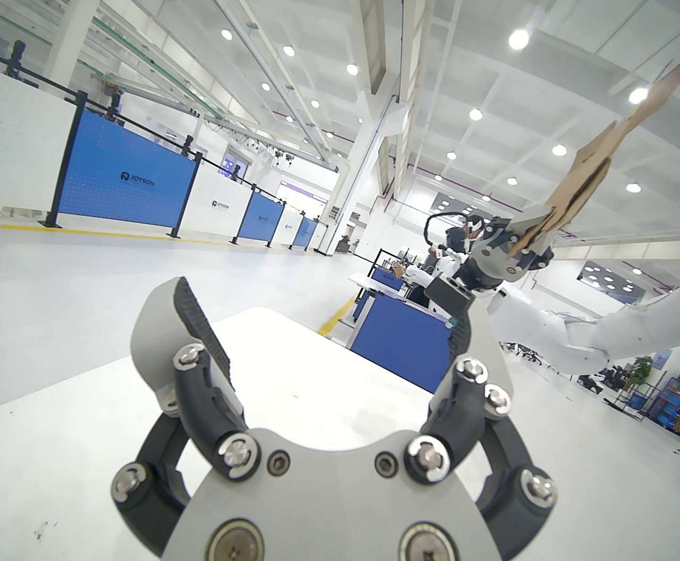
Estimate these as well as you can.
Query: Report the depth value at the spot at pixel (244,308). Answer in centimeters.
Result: It's about 233.6 centimeters away.
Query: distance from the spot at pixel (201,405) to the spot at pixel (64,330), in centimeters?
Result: I get 167.0 centimeters.
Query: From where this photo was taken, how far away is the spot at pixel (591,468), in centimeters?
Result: 223.0 centimeters.
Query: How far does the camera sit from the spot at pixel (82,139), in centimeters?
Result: Maybe 189.6 centimeters.
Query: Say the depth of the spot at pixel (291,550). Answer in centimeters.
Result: It's roughly 4.7 centimeters from the lens.
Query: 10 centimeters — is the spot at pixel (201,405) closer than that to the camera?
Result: Yes.
